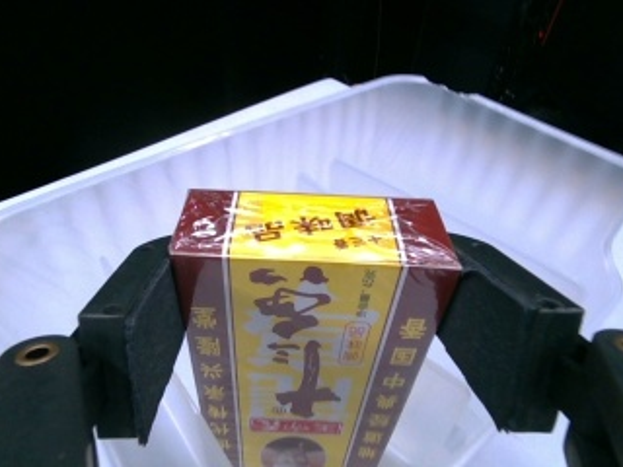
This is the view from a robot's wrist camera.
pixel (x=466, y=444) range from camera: 0.182 m
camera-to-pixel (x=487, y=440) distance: 0.178 m
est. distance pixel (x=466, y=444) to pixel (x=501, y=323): 0.134 m
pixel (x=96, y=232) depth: 0.164 m
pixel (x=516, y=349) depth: 0.070 m
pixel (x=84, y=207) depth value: 0.157 m
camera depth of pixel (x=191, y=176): 0.182 m
